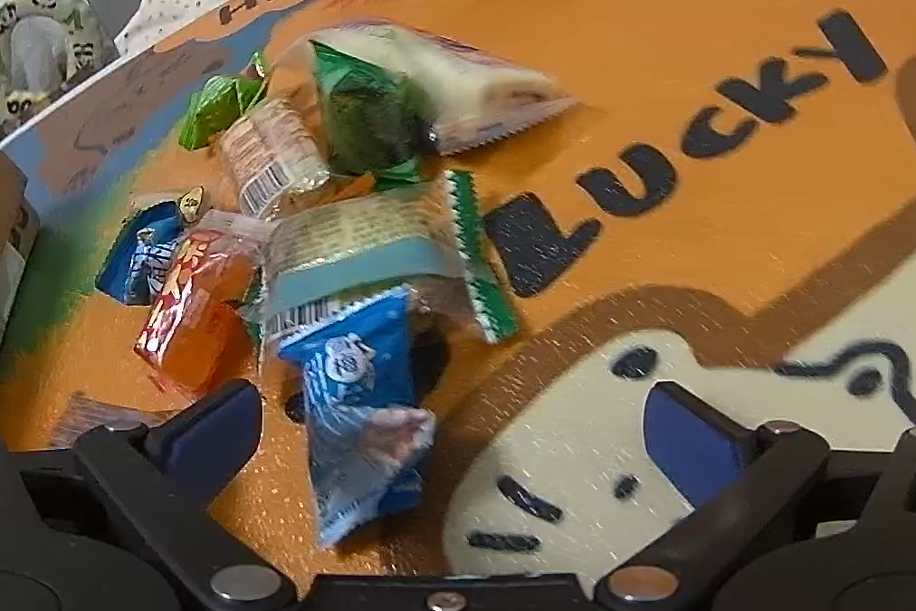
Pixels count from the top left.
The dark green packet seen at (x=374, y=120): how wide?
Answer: around 35 mm
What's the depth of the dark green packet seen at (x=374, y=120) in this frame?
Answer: around 236 mm
